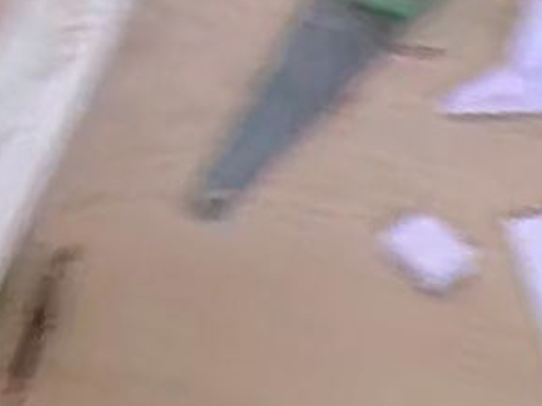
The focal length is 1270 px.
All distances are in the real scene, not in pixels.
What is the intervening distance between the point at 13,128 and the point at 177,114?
143 mm

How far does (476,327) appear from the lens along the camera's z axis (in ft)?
3.083

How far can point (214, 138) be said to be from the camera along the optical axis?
111.7 cm

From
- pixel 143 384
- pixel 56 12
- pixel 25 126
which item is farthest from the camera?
pixel 56 12

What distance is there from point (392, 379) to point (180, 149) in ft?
0.984

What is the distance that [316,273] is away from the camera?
998 millimetres

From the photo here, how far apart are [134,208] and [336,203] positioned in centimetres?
16.6

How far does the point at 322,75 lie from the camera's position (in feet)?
3.811

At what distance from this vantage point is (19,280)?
0.984 m

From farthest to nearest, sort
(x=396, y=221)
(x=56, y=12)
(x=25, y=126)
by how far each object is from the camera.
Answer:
1. (x=56, y=12)
2. (x=25, y=126)
3. (x=396, y=221)

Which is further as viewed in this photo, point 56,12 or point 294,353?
point 56,12

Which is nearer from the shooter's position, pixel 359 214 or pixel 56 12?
pixel 359 214

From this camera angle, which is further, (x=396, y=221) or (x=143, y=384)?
(x=396, y=221)

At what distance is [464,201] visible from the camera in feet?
3.373

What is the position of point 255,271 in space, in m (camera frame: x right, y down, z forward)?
(-0.012, 0.054, 1.005)

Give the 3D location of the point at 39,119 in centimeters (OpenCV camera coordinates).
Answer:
(-20.4, -7.4, 112.9)

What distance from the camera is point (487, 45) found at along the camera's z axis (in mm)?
1177

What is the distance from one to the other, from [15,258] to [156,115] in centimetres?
20.4

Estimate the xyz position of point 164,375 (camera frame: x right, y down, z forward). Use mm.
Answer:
(-78, 127, 934)

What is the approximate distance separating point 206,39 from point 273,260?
29.2 centimetres

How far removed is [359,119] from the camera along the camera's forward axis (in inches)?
43.91

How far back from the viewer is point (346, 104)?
1.134 meters

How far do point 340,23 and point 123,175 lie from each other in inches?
11.06
